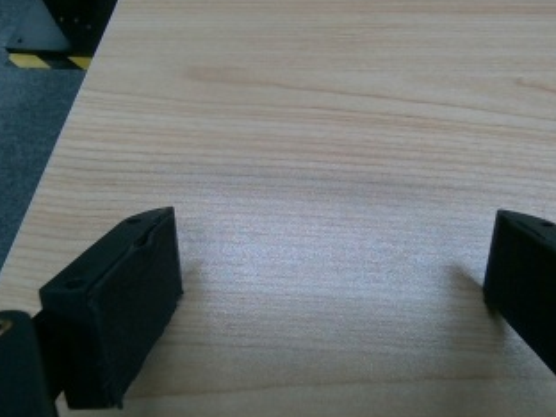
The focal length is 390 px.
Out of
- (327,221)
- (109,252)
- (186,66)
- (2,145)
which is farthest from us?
(2,145)

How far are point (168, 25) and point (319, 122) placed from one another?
0.075 m

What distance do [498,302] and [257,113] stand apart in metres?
0.089

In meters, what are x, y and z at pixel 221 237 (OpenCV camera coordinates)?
(-0.015, 0.008, 0.108)

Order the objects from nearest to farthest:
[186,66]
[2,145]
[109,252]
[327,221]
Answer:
[109,252] → [327,221] → [186,66] → [2,145]

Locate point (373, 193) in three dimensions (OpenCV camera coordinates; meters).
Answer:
(0.028, -0.004, 0.112)

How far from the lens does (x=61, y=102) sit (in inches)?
39.65

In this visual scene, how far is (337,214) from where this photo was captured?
0.360ft

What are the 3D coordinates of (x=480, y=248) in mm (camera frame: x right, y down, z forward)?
(55, 11, 103)

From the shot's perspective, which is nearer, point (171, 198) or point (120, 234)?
point (120, 234)

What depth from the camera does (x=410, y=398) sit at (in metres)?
0.087

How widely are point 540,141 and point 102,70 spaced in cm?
15.1

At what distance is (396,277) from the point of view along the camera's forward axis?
100 mm

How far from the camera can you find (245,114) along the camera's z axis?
0.129 metres

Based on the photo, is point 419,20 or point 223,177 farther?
point 419,20

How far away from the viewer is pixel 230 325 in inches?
3.83

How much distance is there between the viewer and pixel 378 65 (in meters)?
0.137

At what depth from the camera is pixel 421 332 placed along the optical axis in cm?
9.4

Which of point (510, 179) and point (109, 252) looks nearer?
point (109, 252)

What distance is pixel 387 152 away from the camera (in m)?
0.119

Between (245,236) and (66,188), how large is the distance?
2.24 inches

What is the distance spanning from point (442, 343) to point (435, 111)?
7.4 centimetres
